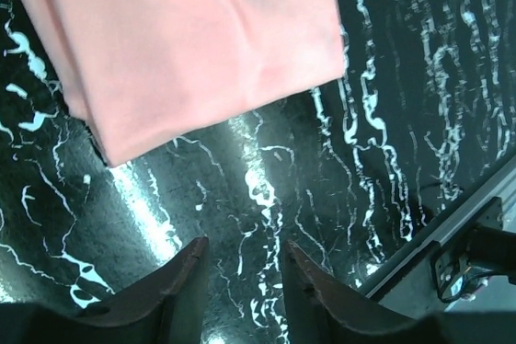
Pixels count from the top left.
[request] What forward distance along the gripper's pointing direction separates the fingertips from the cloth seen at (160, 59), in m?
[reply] 0.142 m
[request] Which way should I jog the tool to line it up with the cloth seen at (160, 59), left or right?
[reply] left
